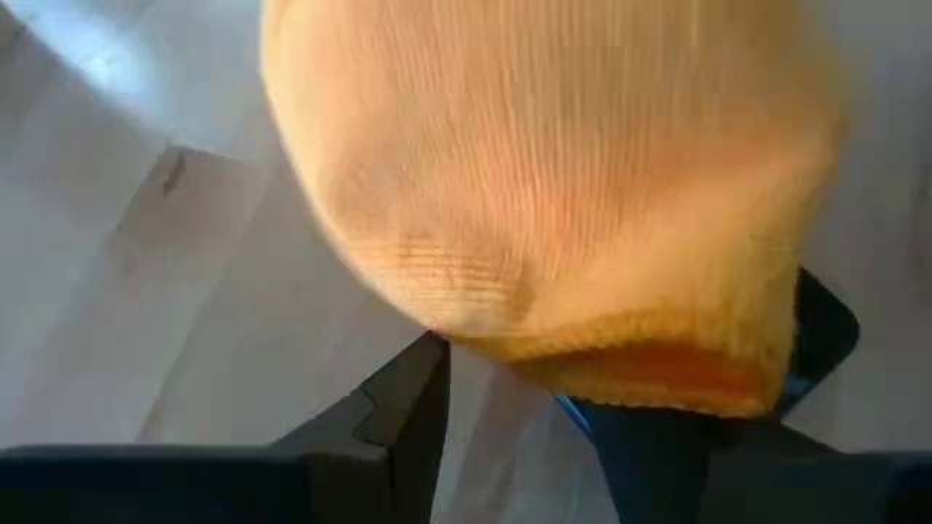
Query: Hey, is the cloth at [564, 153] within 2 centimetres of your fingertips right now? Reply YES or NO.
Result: NO.
